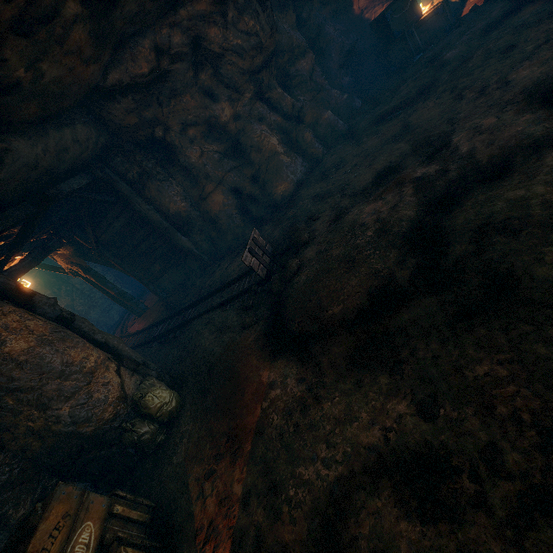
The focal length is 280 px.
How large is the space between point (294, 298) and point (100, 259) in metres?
8.89

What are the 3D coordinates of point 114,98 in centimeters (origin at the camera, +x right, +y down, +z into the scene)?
(-387, -427, 661)

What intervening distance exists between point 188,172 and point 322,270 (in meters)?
6.76

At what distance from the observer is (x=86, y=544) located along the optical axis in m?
2.62

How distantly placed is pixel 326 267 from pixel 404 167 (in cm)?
245

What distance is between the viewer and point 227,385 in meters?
3.99

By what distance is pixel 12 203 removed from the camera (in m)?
5.93

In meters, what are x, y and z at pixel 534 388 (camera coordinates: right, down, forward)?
(1.72, 0.75, 1.85)

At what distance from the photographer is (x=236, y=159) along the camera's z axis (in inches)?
359

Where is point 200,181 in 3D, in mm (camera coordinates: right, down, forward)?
(-2448, -3064, 8953)

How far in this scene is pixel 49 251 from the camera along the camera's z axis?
325 inches

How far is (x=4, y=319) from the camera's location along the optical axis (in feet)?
12.8

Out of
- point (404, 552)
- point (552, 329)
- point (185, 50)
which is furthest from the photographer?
point (185, 50)

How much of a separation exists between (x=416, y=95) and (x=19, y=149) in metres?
9.05

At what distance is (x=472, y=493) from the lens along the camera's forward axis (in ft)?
5.47

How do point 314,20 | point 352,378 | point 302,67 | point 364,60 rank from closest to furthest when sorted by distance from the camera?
1. point 352,378
2. point 302,67
3. point 314,20
4. point 364,60

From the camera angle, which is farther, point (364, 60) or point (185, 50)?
point (364, 60)

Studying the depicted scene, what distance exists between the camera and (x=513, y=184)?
3.06 m

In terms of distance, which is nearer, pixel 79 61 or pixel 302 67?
pixel 79 61

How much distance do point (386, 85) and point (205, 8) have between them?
652 cm

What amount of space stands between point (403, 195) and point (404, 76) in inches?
283

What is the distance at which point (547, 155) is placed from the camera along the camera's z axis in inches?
120

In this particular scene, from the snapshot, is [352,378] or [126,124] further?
[126,124]
